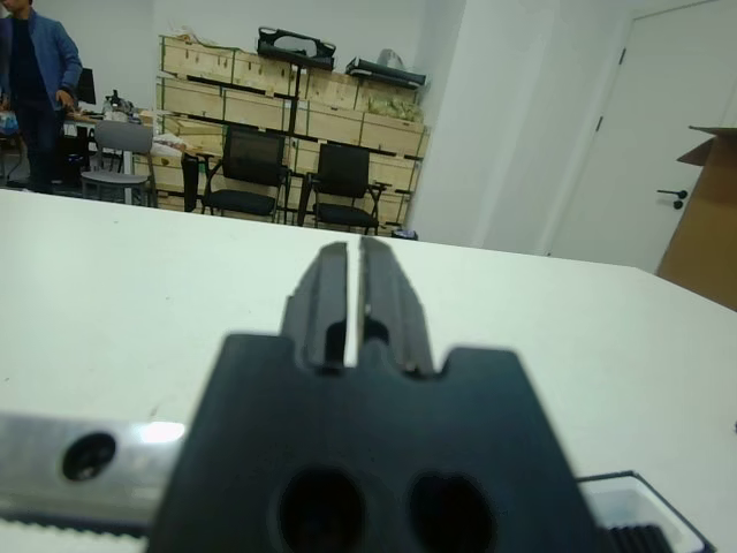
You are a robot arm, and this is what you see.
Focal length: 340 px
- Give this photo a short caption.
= Gripper over an empty white table
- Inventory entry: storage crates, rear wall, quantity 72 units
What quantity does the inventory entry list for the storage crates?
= The entry lists 72 units.
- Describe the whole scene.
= A dark gripper points out across a large white tabletop in a white-walled room. Behind the table are chairs, stacked wooden-looking crates and a person standing at the left, with a white door and a brown cardboard box at the right.
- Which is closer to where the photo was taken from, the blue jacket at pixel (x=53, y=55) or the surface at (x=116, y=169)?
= blue jacket at pixel (x=53, y=55)
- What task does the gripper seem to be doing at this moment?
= No clear task is under way, as the gripper is holding nothing over a mostly bare table.
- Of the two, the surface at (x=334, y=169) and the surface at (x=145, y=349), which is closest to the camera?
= surface at (x=145, y=349)
